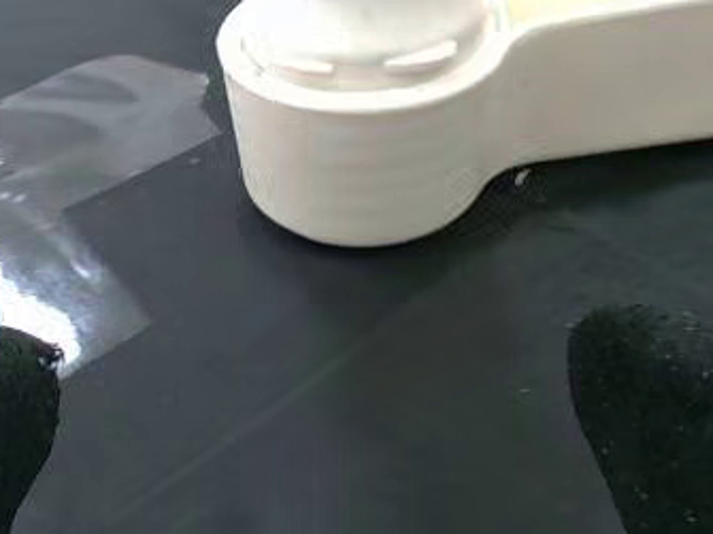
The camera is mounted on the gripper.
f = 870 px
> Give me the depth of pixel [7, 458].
About 8.6 cm from the camera.
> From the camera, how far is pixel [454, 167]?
The depth is 23.3 cm.
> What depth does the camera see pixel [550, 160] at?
The depth is 27.0 cm.
